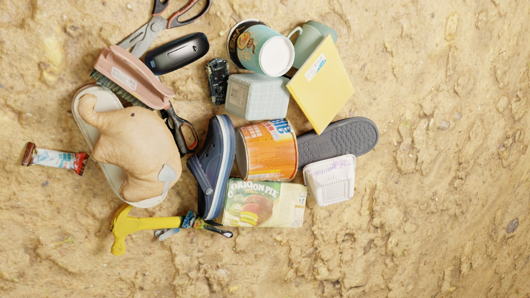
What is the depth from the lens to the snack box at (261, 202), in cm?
94.4
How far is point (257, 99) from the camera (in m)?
0.76
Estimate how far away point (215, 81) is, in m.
0.78
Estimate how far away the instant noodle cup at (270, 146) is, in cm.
85.6
